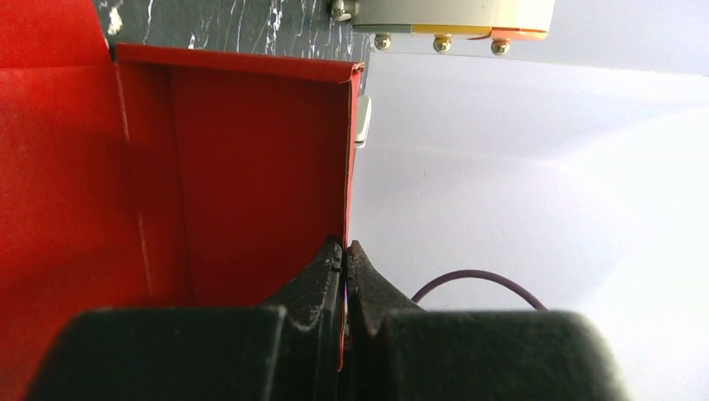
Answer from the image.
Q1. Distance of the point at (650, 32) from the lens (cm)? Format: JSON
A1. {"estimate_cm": 71.1}

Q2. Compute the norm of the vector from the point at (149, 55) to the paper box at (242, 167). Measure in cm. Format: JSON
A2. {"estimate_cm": 5.1}

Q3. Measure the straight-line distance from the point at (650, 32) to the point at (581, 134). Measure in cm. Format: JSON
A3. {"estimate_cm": 22.5}

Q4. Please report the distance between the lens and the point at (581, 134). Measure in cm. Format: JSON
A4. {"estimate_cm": 77.3}

